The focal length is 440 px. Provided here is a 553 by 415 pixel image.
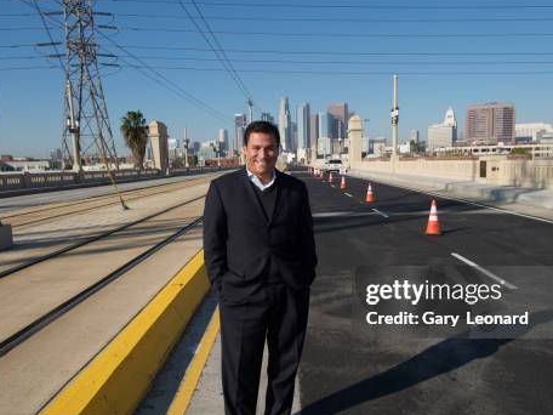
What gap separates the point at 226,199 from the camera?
2.70m

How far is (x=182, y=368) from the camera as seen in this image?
12.8ft

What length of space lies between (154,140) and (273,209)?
255 ft

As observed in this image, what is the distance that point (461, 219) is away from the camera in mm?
13300

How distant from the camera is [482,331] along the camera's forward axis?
4665 millimetres

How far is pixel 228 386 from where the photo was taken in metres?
2.77

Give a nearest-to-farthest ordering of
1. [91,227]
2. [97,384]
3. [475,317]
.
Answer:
[97,384] → [475,317] → [91,227]

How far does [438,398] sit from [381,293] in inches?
112

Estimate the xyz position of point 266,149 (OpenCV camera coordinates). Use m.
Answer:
(-0.06, -0.35, 2.71)

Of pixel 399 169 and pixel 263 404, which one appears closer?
pixel 263 404

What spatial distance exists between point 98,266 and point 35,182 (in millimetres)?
31259

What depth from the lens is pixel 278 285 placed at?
2.71m

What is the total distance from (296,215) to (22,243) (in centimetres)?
859

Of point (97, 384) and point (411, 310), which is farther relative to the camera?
point (411, 310)

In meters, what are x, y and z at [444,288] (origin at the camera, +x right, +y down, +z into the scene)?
(2.40, 1.15, 6.16)

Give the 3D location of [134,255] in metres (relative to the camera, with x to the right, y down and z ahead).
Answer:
(-2.55, 0.86, 7.87)

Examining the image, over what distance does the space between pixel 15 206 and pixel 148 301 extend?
1723 centimetres

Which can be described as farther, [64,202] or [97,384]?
[64,202]

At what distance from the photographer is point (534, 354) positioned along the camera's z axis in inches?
160

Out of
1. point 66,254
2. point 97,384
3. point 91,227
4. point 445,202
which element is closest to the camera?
point 97,384

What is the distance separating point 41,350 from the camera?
157 inches

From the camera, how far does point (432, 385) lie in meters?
3.57

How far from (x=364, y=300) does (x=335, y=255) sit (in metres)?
2.61
